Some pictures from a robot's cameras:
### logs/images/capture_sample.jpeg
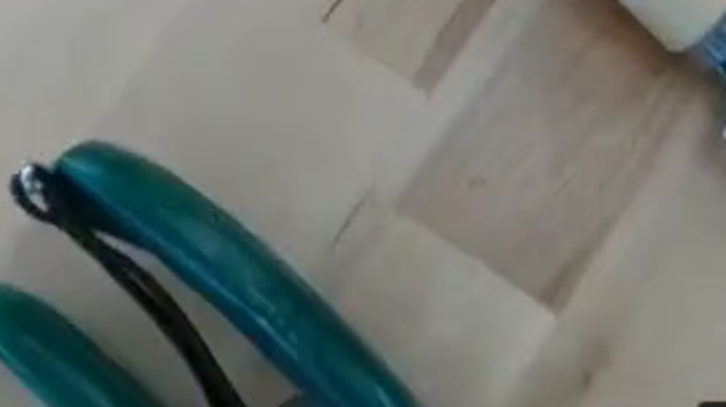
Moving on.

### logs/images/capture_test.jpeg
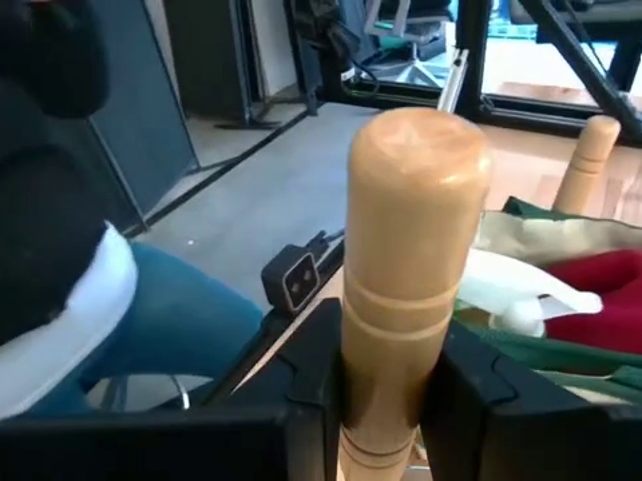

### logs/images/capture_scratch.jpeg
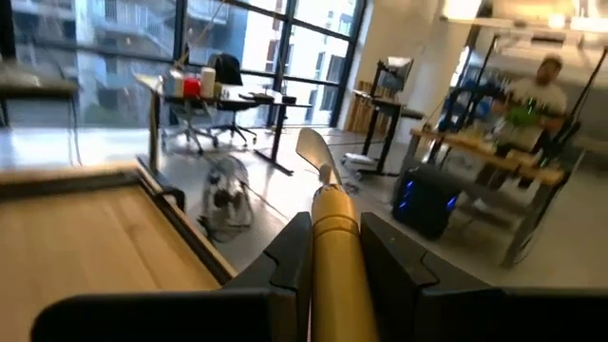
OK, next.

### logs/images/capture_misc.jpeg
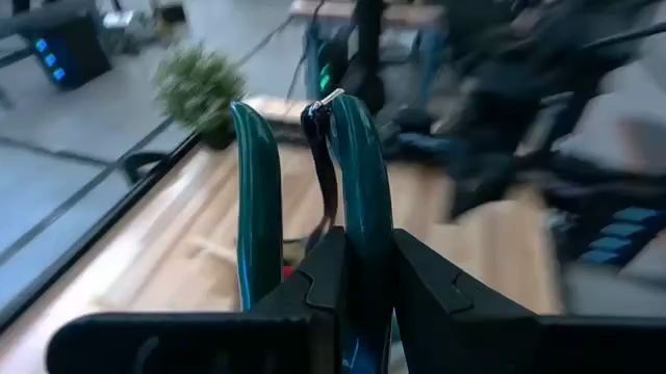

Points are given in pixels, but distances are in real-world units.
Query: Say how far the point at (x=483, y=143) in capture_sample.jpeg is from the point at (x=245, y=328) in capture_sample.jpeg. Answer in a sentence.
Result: I'd say 5.7cm.
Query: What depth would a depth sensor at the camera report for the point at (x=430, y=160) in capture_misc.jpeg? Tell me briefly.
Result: Depth: 68.3cm.
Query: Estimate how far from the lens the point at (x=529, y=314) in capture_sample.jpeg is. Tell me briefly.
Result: Depth: 15.9cm.
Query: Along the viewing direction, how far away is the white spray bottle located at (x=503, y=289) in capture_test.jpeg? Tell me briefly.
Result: Maybe 20.9cm.
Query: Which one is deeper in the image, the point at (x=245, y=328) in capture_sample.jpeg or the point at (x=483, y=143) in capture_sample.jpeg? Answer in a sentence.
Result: The more distant is the point at (x=483, y=143) in capture_sample.jpeg.
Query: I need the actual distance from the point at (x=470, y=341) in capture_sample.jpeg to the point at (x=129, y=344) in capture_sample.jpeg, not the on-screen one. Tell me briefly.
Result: Looks like 6.0cm.
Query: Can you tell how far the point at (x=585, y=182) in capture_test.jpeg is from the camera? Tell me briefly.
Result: 24.0cm, roughly.
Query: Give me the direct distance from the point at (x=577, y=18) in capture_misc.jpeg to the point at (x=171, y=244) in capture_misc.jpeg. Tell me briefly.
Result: Best guess: 60.7cm.
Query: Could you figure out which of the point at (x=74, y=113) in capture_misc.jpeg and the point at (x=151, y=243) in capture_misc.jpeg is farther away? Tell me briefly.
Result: The point at (x=74, y=113) in capture_misc.jpeg, I'd say.
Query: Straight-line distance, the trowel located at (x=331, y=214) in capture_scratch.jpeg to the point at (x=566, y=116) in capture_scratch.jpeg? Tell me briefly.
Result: approx 341.5cm
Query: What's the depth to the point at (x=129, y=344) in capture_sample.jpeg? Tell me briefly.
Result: Looks like 15.2cm.
